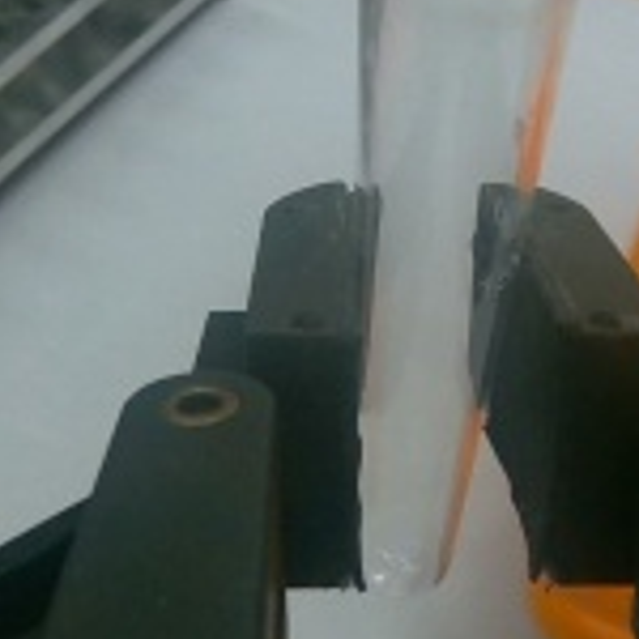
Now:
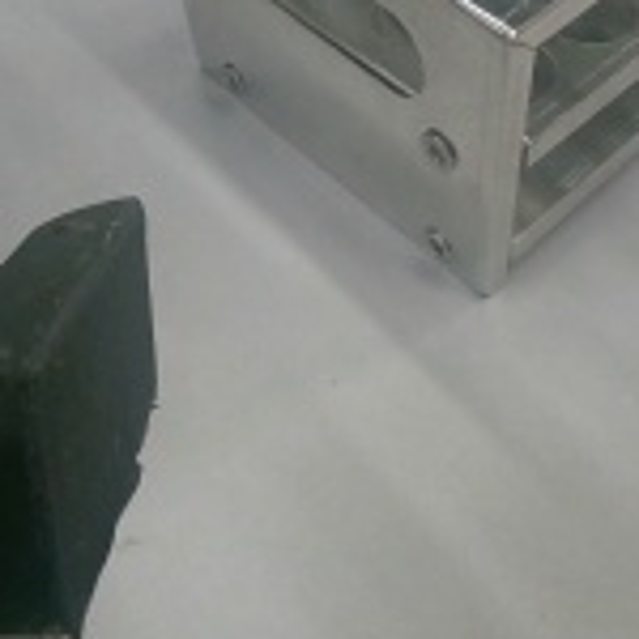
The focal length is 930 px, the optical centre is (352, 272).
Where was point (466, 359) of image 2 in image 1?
out of view
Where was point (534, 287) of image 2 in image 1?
out of view
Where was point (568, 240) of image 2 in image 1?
out of view
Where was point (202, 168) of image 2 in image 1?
out of view
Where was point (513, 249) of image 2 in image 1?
out of view
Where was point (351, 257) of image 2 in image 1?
out of view
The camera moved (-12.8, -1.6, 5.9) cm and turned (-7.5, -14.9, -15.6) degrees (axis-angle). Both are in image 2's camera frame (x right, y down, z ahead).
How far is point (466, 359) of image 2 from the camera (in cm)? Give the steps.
Match in image 1: out of view, so can't triangulate
Depth by eye ≈ 18.9 cm
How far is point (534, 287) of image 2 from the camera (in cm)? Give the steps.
Match in image 1: out of view, so can't triangulate
Depth by eye ≈ 19.8 cm
